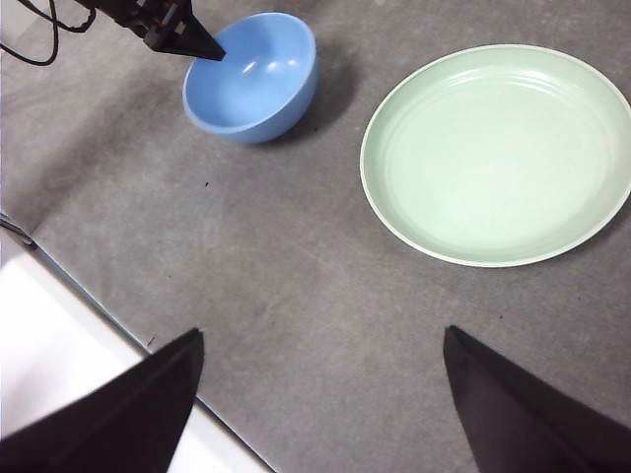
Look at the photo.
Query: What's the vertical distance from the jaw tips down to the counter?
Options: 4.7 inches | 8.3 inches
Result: 8.3 inches
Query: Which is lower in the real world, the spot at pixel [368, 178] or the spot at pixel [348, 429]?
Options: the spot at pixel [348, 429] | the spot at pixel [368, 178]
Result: the spot at pixel [348, 429]
